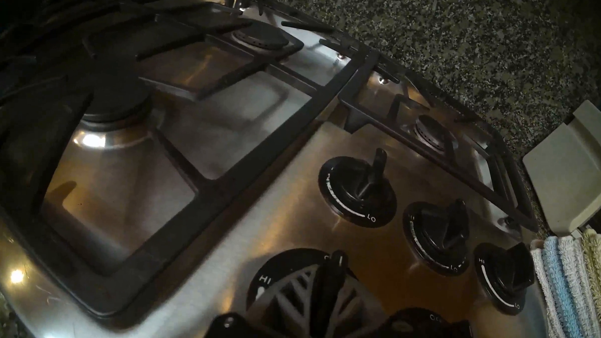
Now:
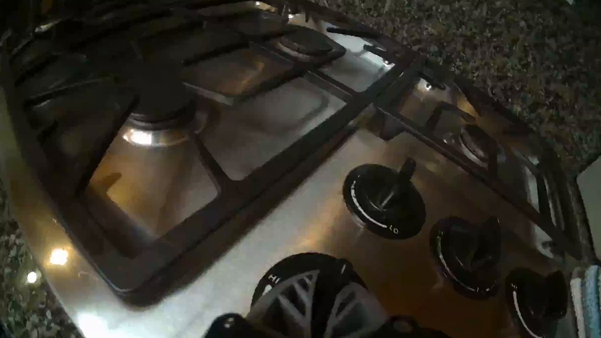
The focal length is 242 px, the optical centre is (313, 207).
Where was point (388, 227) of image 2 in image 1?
[366, 216]
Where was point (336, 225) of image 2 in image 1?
[316, 218]
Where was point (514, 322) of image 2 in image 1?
[487, 293]
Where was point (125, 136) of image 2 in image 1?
[76, 140]
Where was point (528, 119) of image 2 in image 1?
[474, 107]
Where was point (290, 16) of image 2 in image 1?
[242, 10]
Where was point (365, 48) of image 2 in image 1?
[321, 42]
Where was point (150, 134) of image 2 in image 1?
[103, 136]
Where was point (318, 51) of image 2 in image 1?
[274, 44]
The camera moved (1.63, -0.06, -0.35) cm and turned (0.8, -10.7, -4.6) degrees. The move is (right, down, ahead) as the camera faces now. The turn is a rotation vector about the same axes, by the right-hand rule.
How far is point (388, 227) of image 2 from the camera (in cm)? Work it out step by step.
Match in image 1: (366, 216)
Lens distortion: small
With the camera's turn undone = (366, 216) rotated by (-0.8, 10.7, 4.6) degrees = (415, 226)
Shift in x = 415 - 388 = 27 px
Pixels from centre = 415 - 313 = 102 px
Depth = (focal length × move right - pixels from centre × move ahead) / shift = (242 × 1.63 - 102 × (-0.35)) / 27 = (394.46 - (-35.7)) / 27 = 430.16 / 27 = 15.9 cm
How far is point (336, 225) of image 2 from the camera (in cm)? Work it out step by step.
Match in image 1: (316, 218)
Lens distortion: small
With the camera's turn undone = (316, 218) rotated by (-0.8, 10.7, 4.6) degrees = (361, 224)
Shift in x = 361 - 336 = 25 px
Pixels from centre = 361 - 313 = 48 px
Depth = (focal length × move right - pixels from centre × move ahead) / shift = (242 × 1.63 - 48 × (-0.35)) / 25 = (394.46 - (-16.8)) / 25 = 411.26 / 25 = 16.5 cm
